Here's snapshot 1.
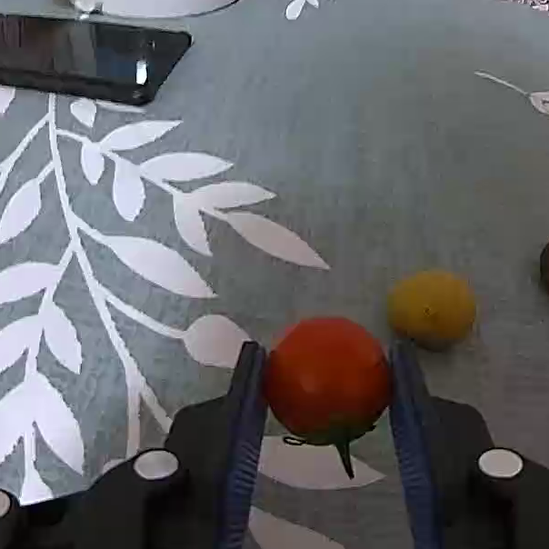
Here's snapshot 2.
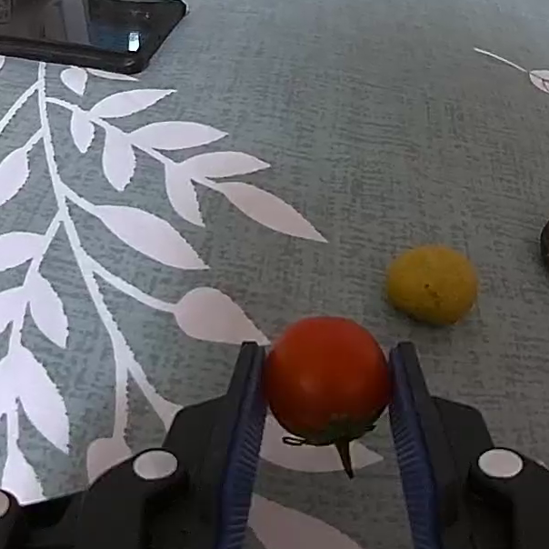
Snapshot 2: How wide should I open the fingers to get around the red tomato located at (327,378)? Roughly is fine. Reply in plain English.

27 millimeters, roughly.

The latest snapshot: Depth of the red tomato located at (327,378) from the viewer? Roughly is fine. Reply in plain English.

Looks like 110 millimeters.

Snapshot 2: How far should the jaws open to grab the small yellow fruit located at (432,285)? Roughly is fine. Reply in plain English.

That'd be about 30 millimeters.

